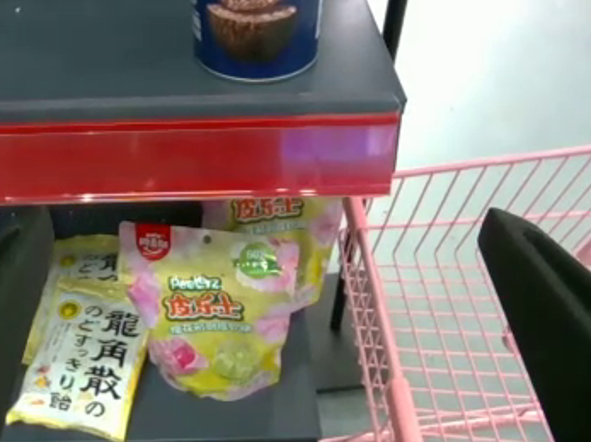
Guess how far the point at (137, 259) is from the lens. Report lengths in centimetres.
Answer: The depth is 52.6 centimetres.
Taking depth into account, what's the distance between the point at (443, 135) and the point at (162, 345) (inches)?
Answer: 61.5 inches
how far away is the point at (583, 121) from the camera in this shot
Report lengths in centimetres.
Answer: It's roughly 204.4 centimetres from the lens.
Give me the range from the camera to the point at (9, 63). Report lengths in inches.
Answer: The depth is 11.1 inches.
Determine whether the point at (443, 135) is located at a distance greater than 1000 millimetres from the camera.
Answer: Yes
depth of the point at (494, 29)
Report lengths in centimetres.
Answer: Estimated at 237.0 centimetres.
